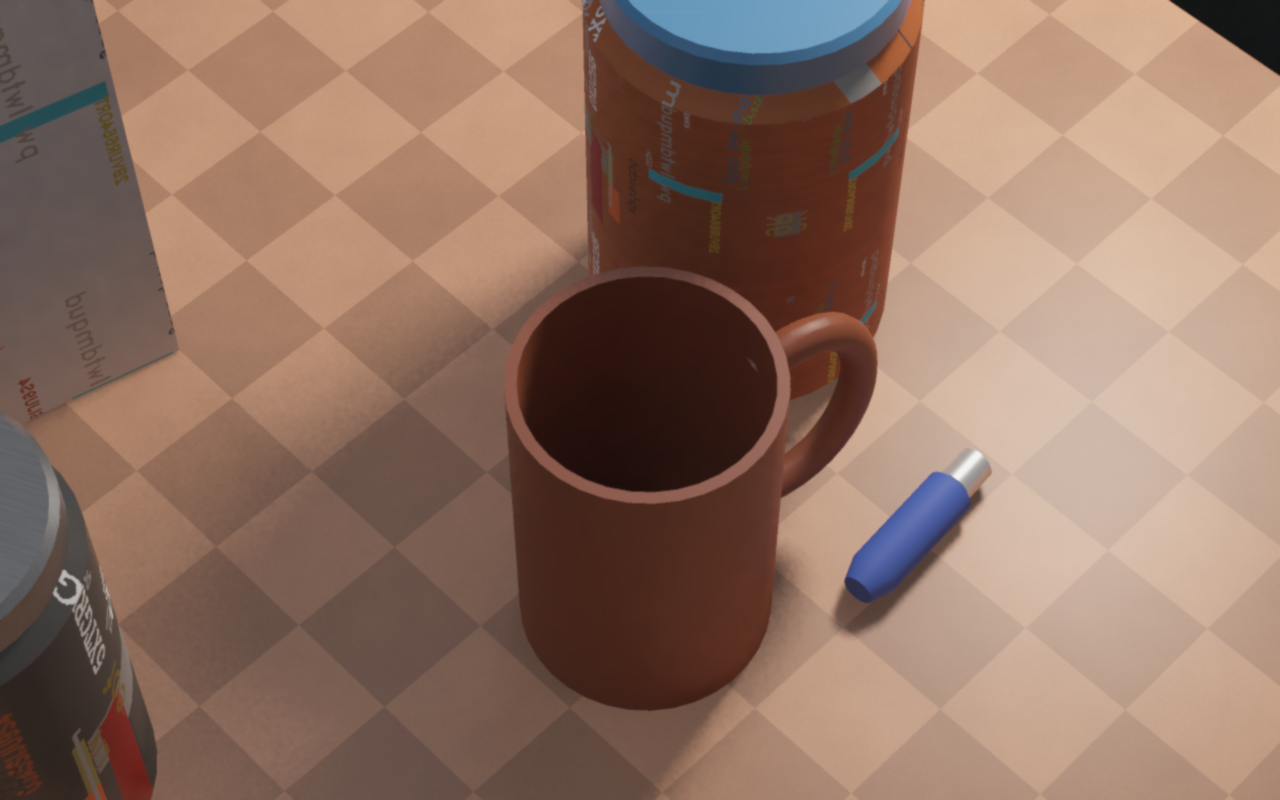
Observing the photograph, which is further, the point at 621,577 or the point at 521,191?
the point at 521,191

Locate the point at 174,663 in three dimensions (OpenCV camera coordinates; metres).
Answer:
(-0.125, 0.071, 0.716)

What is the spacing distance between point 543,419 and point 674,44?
10.5cm

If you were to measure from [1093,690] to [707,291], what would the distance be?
0.157m

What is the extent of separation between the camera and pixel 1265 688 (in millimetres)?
712

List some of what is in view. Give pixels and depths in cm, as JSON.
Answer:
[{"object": "plug", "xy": [916, 527], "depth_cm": 72.3}]

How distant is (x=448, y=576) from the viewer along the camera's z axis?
73.1 cm

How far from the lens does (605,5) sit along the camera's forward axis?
65.8 cm

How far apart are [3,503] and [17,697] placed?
4.4 cm

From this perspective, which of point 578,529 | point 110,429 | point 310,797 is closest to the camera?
point 578,529

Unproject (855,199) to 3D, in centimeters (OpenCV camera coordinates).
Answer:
(5.6, -5.2, 69.1)

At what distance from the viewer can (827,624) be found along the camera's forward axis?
2.371 ft

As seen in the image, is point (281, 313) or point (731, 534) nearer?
point (731, 534)

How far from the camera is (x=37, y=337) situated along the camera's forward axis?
2.403 ft

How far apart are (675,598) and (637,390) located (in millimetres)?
65

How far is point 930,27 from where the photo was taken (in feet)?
2.762

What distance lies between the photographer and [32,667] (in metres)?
0.590

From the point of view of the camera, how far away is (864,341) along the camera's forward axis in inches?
26.73
